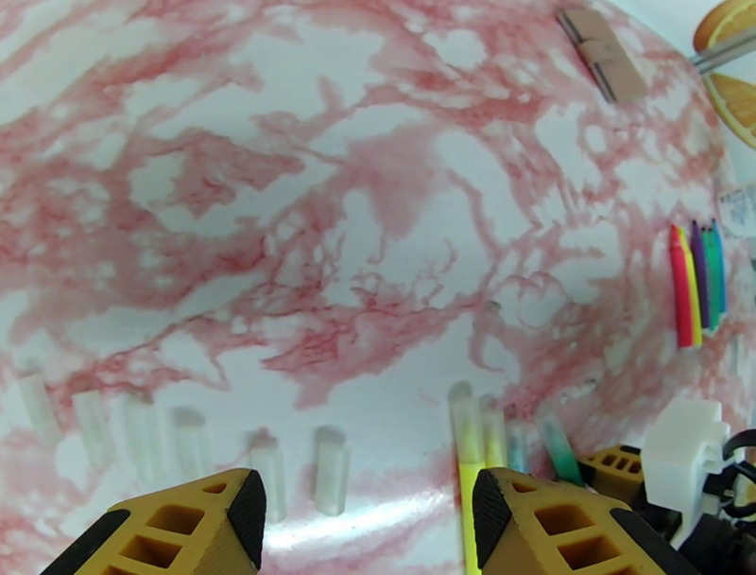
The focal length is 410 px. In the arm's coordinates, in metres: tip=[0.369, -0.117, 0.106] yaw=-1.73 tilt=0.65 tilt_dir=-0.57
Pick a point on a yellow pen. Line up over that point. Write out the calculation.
Yellow pen: at (463, 406)
Spot straight below the gripper: (312, 416)
Error right in the picture ~ 0.084 m
Error up in the picture ~ -0.001 m
Picture right, in the arm's axes = (cos(yaw), sin(yaw)) = (cos(-1.73), sin(-1.73)) = (-0.159, -0.987)
Picture up, in the arm's axes = (-sin(yaw), cos(yaw)) = (0.987, -0.159)
Move = error right * picture right + error up * picture up = 0.084 * (-0.159, -0.987) + (-0.001) * (0.987, -0.159) = (-0.014, -0.083) m
New position = tip + move = (0.369, -0.117) + (-0.014, -0.083) = (0.355, -0.200) m
Length of the move = sqrt((-0.014)**2 + (-0.083)**2) = 0.084 m
Lined up before moving (within 0.02 m)? 0.084 >= 0.02, so no
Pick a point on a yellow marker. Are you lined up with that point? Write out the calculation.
Yellow marker: at (683, 238)
Spot straight below the gripper: (312, 416)
Error right in the picture ~ 0.351 m
Error up in the picture ~ 0.124 m
Picture right, in the arm's axes = (cos(yaw), sin(yaw)) = (cos(-1.73), sin(-1.73)) = (-0.159, -0.987)
Picture up, in the arm's axes = (-sin(yaw), cos(yaw)) = (0.987, -0.159)
Move = error right * picture right + error up * picture up = 0.351 * (-0.159, -0.987) + 0.124 * (0.987, -0.159) = (0.067, -0.366) m
New position = tip + move = (0.369, -0.117) + (0.067, -0.366) = (0.436, -0.483) m
Length of the move = sqrt(0.067**2 + (-0.366)**2) = 0.372 m
Lined up (within 0.02 m)? 0.372 >= 0.02, so no
